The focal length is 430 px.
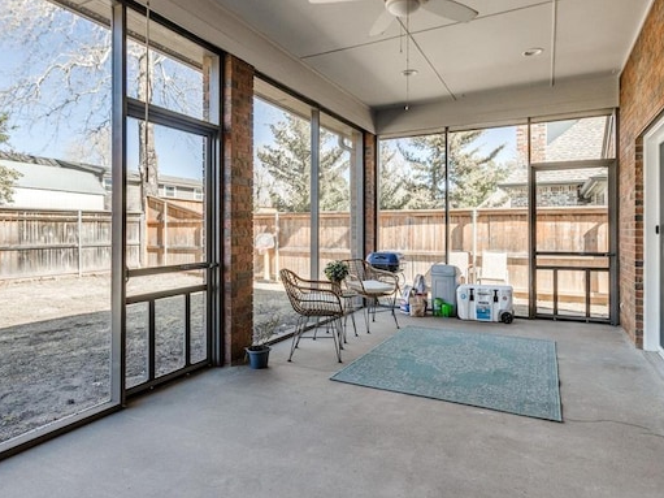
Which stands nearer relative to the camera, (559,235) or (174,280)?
(174,280)

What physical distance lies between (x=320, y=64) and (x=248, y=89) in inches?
45.4

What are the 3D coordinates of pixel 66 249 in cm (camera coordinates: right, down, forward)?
(-164, 0, 263)

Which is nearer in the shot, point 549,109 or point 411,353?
point 411,353

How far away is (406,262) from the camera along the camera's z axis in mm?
6371

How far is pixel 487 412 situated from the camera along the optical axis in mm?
2776

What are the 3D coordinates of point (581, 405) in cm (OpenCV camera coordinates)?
(162, 101, 291)

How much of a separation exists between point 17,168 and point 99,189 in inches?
18.4

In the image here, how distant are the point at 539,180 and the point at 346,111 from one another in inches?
103

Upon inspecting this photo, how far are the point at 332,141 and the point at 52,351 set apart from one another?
403 cm

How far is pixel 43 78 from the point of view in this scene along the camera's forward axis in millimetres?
2399

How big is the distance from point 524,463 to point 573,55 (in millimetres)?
4032

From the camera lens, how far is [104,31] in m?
2.70

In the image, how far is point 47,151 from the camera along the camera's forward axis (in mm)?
2443

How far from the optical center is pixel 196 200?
3511 mm

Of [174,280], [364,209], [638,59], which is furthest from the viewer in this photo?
[364,209]

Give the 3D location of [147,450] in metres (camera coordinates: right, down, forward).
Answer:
(-0.96, 1.04, 2.27)

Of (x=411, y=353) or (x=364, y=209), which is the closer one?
(x=411, y=353)

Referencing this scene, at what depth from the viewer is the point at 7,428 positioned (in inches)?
92.9

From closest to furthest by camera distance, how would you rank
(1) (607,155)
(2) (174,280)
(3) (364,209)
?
(2) (174,280), (1) (607,155), (3) (364,209)

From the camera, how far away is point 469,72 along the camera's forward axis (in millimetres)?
4820

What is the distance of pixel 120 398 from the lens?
9.06 feet

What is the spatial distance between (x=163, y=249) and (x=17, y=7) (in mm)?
1679
